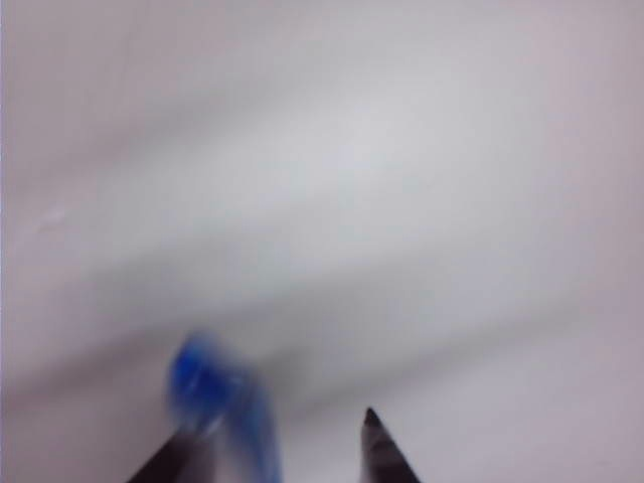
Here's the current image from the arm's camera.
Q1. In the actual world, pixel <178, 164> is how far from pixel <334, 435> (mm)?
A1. 91mm

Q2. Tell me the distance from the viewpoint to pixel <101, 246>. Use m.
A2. 0.108m

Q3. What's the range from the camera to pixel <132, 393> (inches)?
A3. 4.8in

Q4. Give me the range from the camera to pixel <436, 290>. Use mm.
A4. 132mm

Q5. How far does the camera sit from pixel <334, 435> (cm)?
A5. 14.0cm

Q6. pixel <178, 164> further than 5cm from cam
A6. Yes

